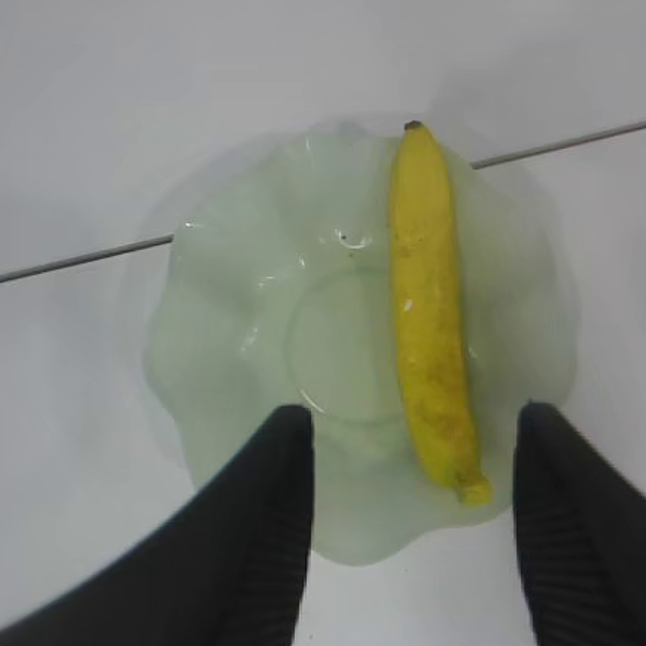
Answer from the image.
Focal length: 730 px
* **the banana forward distance from tips along the approach axis:** 251 mm.
* **the plate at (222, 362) distance from lens:** 394 mm.
* **the plate L/R of the gripper:** Left.
* **the banana lateral side vs the fingertips:** Right.
